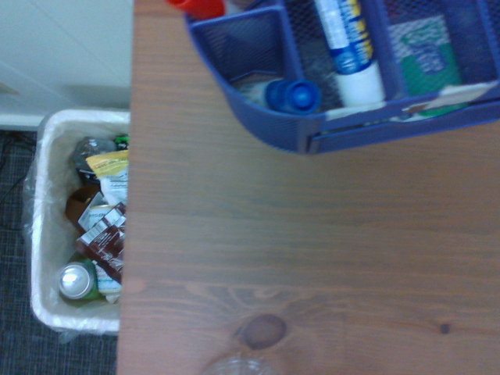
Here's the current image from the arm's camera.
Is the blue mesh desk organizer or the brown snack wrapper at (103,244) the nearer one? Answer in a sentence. Comparing the blue mesh desk organizer and the brown snack wrapper at (103,244), the smaller distance from the camera belongs to the blue mesh desk organizer.
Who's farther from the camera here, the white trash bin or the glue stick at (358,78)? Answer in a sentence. Comparing the white trash bin with the glue stick at (358,78), the object at greater depth is the white trash bin.
